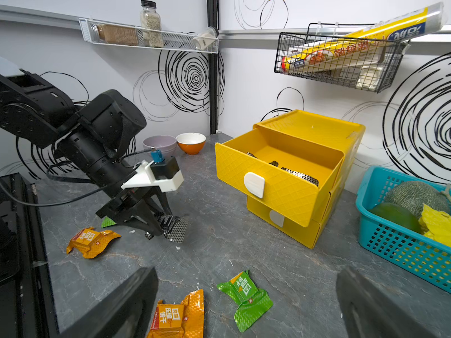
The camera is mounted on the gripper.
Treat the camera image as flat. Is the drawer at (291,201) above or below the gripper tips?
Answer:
above
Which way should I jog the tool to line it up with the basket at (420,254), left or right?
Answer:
right
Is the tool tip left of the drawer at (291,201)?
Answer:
yes
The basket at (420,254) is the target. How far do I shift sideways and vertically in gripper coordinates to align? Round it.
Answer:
0.32 m to the right, 0.20 m down
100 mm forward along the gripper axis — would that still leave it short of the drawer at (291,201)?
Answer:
yes
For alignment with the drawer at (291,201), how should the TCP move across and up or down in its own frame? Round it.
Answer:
0.06 m to the right, 0.07 m down
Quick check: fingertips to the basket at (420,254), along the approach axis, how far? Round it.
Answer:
about 0.19 m
